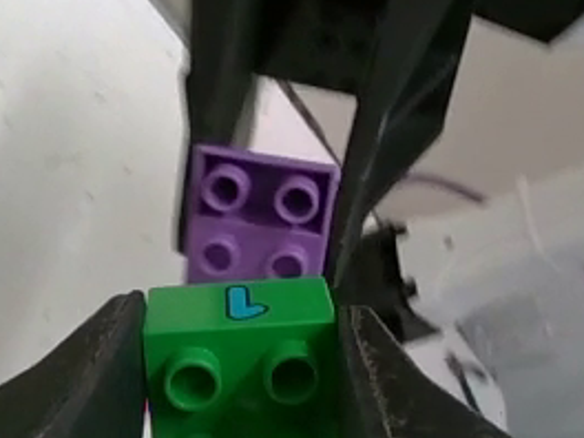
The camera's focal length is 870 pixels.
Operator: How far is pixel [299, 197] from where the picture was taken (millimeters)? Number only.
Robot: 197
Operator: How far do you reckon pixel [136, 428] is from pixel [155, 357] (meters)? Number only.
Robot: 0.011
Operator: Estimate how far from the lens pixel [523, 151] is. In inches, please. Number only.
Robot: 35.8
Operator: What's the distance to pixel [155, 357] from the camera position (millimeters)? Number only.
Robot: 137
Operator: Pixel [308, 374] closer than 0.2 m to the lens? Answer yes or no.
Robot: Yes
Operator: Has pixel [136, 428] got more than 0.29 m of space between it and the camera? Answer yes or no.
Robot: No
